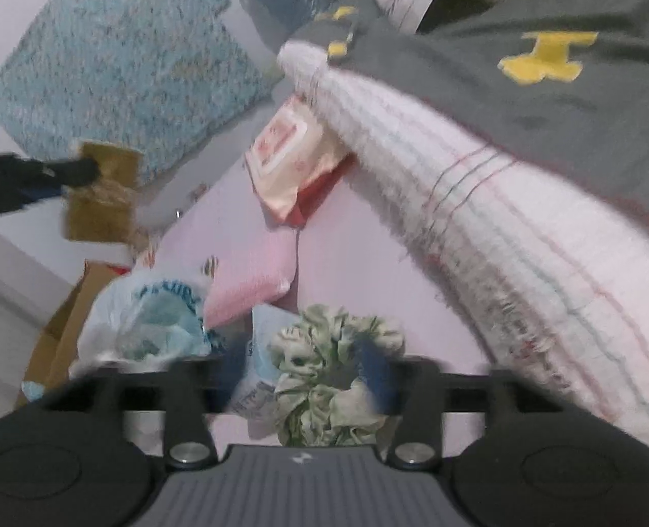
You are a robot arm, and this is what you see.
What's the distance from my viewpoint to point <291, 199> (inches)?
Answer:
15.1
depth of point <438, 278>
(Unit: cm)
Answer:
22.6
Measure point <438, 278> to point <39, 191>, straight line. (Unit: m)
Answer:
0.264
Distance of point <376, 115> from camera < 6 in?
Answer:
No.
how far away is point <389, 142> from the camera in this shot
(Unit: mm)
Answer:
242
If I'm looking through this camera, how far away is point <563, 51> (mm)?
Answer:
210
